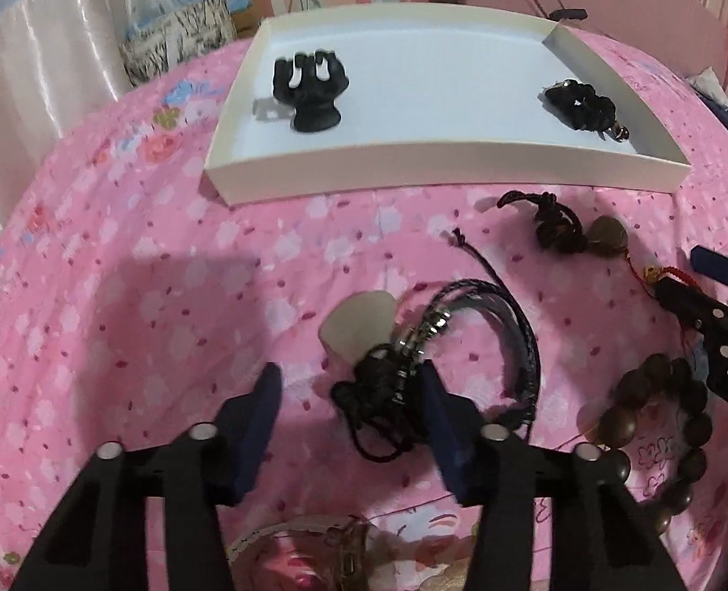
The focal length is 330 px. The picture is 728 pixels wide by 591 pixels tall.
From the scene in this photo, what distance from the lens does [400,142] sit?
0.141m

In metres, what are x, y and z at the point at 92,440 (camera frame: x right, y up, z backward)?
(-0.140, -0.078, -0.115)

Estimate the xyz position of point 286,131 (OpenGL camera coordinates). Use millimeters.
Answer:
(-50, 109, -196)

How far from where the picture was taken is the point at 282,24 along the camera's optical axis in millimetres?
241

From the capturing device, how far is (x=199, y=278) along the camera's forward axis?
0.509 feet

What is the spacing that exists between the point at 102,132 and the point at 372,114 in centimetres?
28.5

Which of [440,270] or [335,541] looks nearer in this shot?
[335,541]

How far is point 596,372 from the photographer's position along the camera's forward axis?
123mm

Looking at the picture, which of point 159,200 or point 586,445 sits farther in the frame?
point 159,200

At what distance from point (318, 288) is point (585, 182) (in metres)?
0.174

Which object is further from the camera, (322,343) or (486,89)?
(486,89)

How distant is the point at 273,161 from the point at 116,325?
121 mm

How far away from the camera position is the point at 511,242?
153 mm

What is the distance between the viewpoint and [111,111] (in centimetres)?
25.4

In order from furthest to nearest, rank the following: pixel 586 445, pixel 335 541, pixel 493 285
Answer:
pixel 493 285 > pixel 335 541 > pixel 586 445

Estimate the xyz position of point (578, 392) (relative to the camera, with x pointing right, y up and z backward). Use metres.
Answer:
(0.097, -0.044, -0.120)

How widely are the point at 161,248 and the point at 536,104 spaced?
0.932ft

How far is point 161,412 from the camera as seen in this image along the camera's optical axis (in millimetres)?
126

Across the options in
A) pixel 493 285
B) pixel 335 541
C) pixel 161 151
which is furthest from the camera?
pixel 161 151

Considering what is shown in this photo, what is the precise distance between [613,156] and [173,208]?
0.879 ft

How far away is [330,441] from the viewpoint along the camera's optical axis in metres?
0.121

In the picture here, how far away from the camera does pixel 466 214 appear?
0.531 ft

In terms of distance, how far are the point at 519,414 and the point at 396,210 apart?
11.3 centimetres
